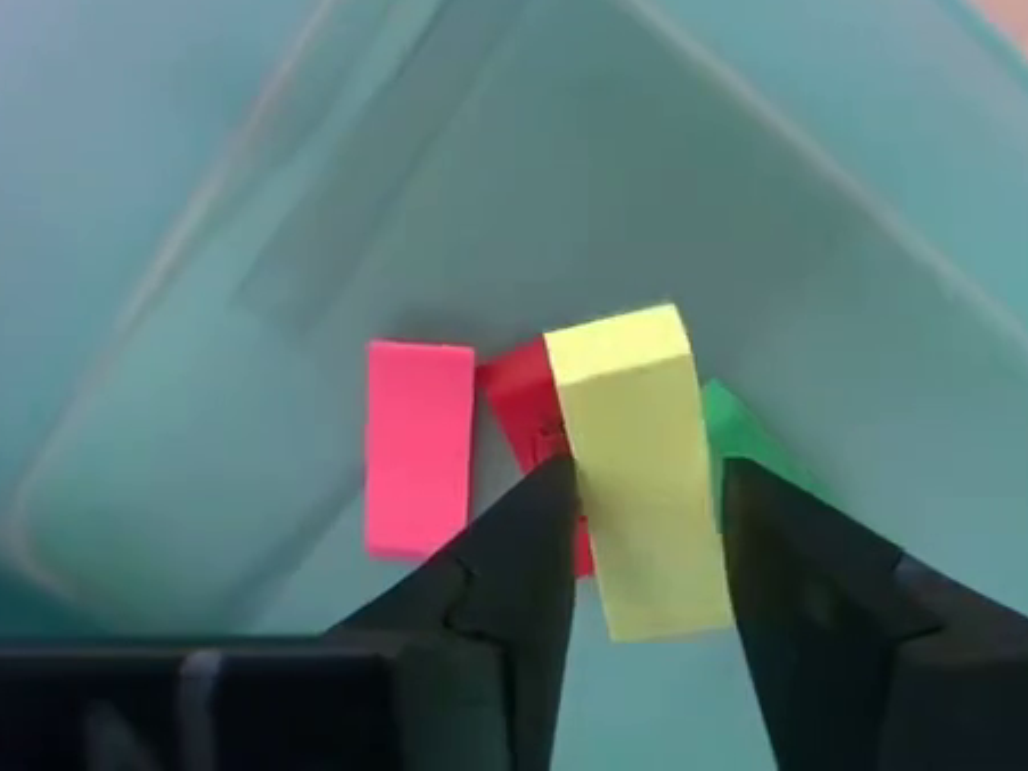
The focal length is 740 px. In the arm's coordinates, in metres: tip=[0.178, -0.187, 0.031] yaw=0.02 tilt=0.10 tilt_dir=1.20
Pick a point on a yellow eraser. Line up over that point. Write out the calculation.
Yellow eraser: pixel (625, 379)
Spot straight below the gripper: (661, 496)
Offset right in the image ~ -0.006 m
Offset up in the image ~ 0.020 m
Image right, in the arm's axes = (cos(yaw), sin(yaw)) = (cos(0.02), sin(0.02)) = (1.000, 0.020)
Image up, in the arm's axes = (-sin(yaw), cos(yaw)) = (-0.020, 1.000)
Move = offset right * image right + offset up * image up = -0.006 * (1.000, 0.020) + 0.020 * (-0.020, 1.000) = (-0.006, 0.020) m
Target = tip + move = (0.178, -0.187) + (-0.006, 0.020) = (0.172, -0.167) m
Distance to move = sqrt((-0.006)**2 + 0.020**2) = 0.021 m
Lined up to begin with (within 0.02 m)? 0.021 >= 0.02, so no
